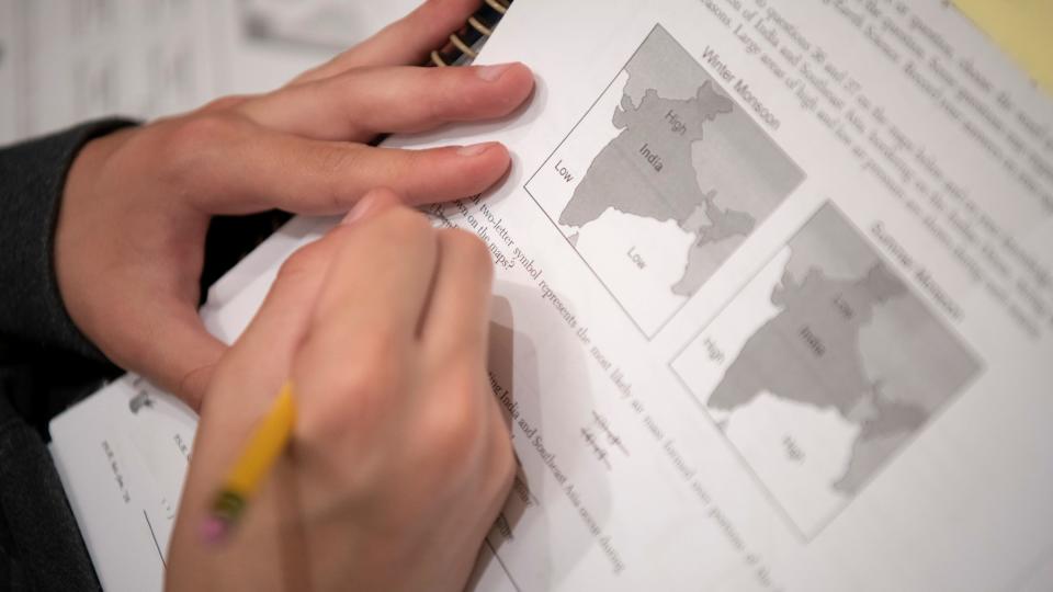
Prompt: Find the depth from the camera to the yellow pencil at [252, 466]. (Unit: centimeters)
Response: 23.5 centimeters

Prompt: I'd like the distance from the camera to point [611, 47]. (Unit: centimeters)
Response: 35.0 centimeters

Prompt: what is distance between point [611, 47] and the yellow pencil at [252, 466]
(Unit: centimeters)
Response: 20.6 centimeters

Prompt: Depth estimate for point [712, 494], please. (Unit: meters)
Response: 0.303 meters

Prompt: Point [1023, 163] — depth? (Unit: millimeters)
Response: 289 millimeters

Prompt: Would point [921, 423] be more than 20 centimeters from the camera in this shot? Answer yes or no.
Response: Yes

